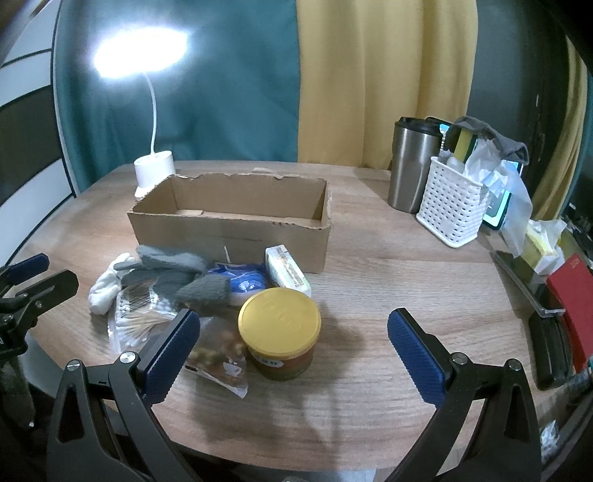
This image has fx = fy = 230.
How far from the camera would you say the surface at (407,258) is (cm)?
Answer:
28.5 cm.
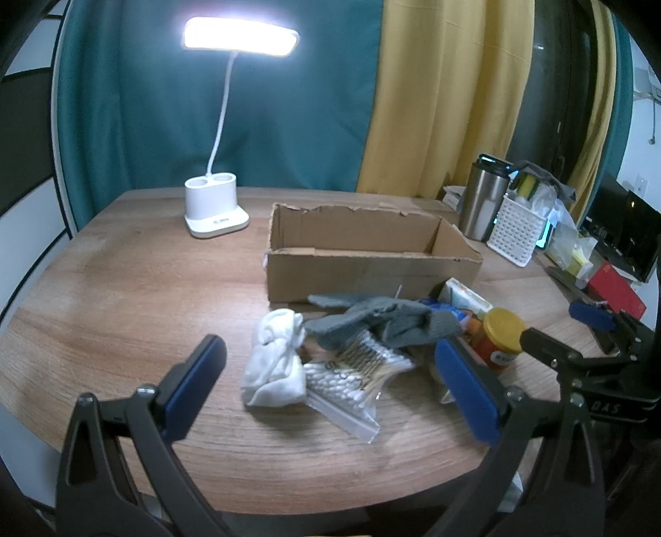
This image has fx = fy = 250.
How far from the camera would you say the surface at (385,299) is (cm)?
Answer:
23.7 cm.
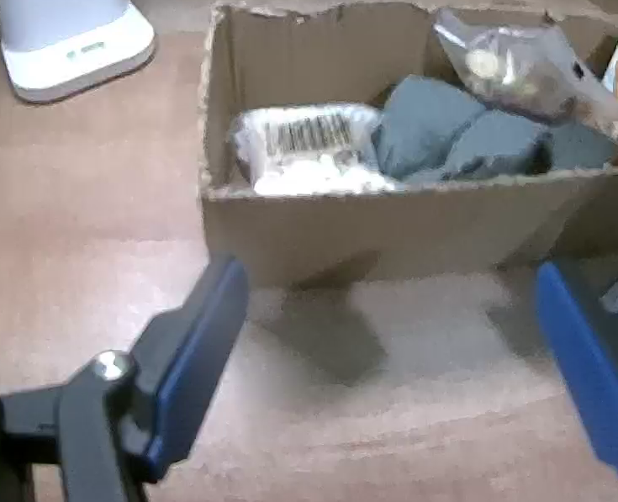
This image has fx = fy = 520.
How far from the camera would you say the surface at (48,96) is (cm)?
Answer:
27.9 cm.
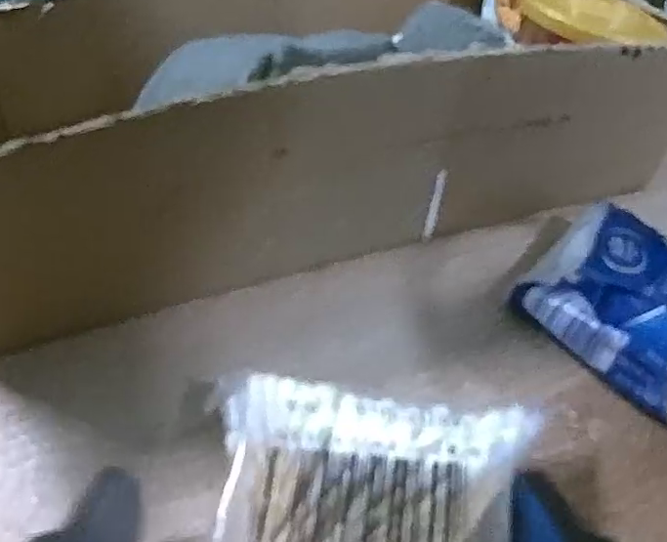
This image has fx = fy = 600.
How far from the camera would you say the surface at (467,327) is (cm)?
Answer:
16.7 cm.
